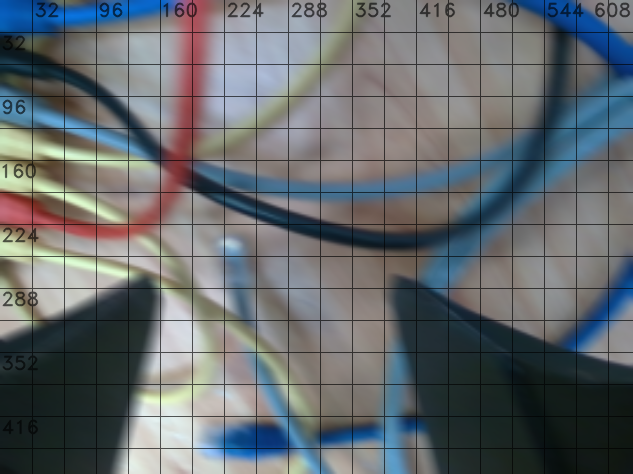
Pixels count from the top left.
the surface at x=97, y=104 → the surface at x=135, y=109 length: 1.8 cm.
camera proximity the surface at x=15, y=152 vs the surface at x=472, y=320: The surface at x=472, y=320.
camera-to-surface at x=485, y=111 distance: 14.7 cm.
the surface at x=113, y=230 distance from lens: 15.3 cm.
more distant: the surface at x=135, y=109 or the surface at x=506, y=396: The surface at x=135, y=109.
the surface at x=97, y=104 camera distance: 16.8 cm.
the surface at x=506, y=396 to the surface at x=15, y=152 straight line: 17.8 cm.
